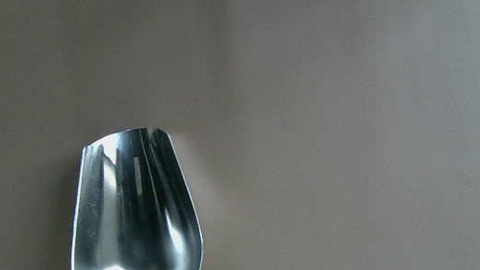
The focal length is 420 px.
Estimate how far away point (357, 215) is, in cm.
34.0
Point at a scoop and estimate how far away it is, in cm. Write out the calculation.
Pixel: (135, 239)
Edge pixels: (72, 247), (202, 247)
Size in the image = 202 − 72 = 130 px
Physical size ≈ 9.5 cm
Depth = focal length × physical size / size in the image = 420 × 9.5 / 130 = 30.7 cm
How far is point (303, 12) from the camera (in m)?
0.347
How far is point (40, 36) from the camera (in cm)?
35.4
